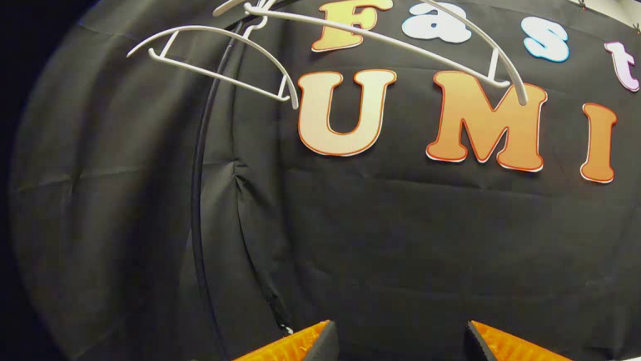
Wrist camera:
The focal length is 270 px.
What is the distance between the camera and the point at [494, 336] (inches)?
approx. 3.7 in
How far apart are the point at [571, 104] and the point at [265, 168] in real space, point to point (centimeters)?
approx. 100.3 cm
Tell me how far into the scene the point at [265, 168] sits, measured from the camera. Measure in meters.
approx. 0.888 m
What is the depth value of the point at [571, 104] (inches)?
approx. 19.4 in
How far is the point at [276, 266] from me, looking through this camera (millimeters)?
approx. 909 mm
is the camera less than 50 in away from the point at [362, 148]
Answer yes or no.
yes
